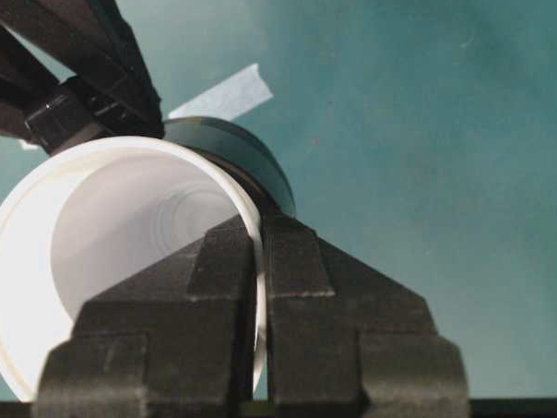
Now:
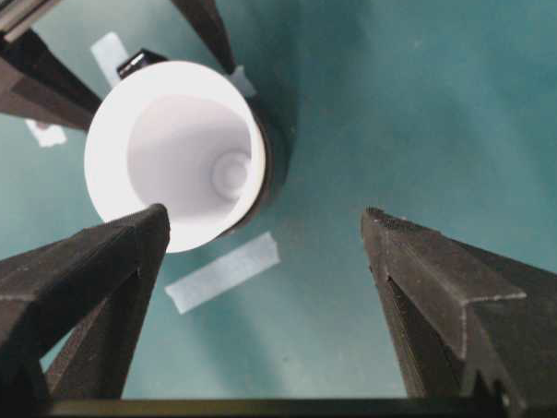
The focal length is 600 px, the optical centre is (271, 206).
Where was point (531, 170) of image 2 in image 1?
out of view
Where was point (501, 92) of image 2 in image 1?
out of view
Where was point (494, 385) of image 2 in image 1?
on the gripper
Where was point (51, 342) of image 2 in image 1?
on the gripper
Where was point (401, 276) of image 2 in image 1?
on the gripper
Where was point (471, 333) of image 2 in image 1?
on the gripper
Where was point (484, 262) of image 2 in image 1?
on the gripper
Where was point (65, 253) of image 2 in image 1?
on the gripper
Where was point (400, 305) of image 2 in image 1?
on the gripper
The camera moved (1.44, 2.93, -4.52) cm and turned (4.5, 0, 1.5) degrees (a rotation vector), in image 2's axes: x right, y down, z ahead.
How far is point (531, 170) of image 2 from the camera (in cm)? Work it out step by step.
Same point in image 1: out of view, so can't triangulate
Estimated depth ≈ 29.5 cm
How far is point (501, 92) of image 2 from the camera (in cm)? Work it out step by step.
Same point in image 1: out of view, so can't triangulate
Estimated depth ≈ 29.2 cm
